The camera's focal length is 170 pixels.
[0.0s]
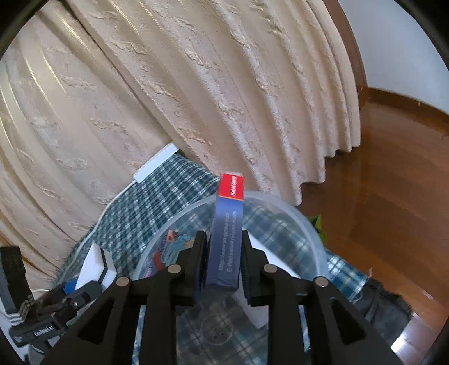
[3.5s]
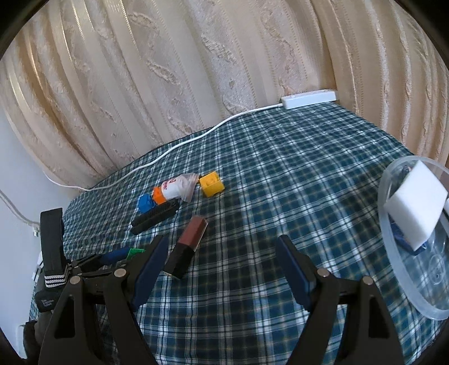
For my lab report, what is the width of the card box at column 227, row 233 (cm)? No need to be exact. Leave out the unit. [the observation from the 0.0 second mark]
2

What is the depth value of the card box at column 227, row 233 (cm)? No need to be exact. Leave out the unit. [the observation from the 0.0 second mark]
10

